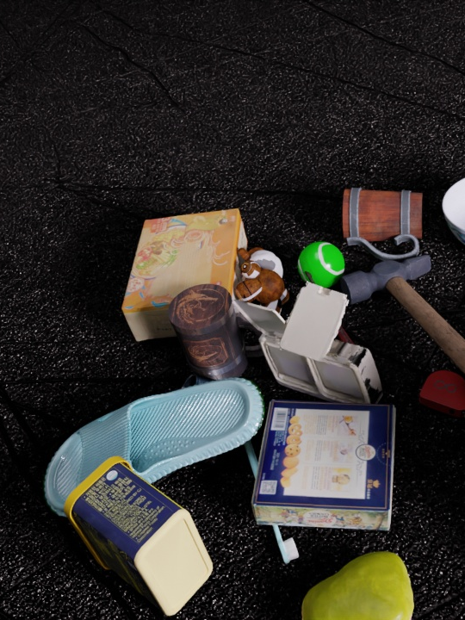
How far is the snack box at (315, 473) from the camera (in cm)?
86.4
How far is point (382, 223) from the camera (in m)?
1.101
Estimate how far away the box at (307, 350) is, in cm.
90.2
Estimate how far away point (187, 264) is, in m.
1.071
